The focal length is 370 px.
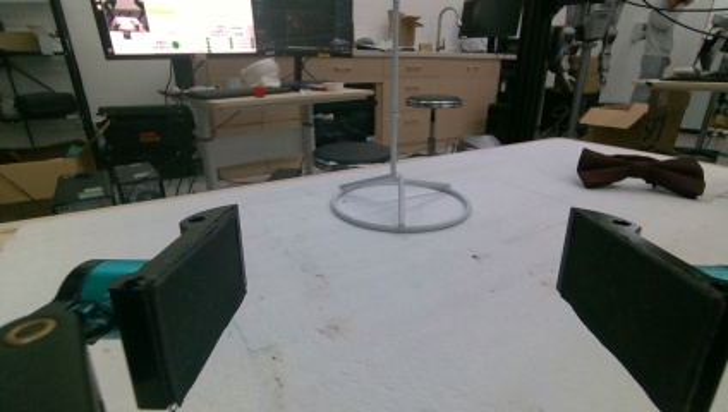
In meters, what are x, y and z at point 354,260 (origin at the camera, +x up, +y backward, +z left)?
(-0.039, -0.272, 0.007)

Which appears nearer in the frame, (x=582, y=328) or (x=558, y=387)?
(x=558, y=387)

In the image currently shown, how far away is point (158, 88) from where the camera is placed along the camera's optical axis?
8.466 ft

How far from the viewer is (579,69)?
10.482ft

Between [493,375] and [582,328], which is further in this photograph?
[582,328]

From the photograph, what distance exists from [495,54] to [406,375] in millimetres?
3677

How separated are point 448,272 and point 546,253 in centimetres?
8.4

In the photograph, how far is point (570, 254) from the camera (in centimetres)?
9.3

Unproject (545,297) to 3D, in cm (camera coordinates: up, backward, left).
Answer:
(-5.7, -22.9, -11.2)

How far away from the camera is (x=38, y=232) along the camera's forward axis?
1.035 ft

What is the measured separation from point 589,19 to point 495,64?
30.37 inches

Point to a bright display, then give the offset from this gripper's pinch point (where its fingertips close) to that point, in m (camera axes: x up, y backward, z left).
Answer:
(175, 26), offset (0.713, -1.339, 0.749)

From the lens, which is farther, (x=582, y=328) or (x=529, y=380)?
(x=582, y=328)

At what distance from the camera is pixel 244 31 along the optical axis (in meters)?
1.634

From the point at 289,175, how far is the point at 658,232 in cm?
225.1

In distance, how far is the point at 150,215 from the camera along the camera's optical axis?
1.146 feet

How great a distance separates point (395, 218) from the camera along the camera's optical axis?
0.344 meters

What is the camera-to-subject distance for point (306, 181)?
0.450 meters
